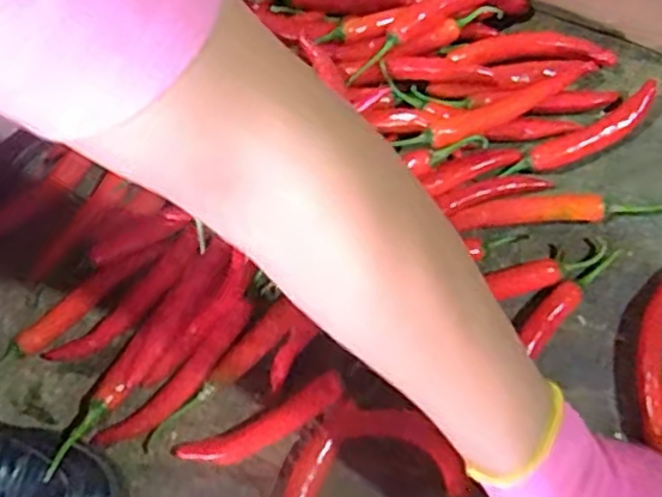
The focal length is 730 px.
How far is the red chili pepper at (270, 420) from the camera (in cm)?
48.8
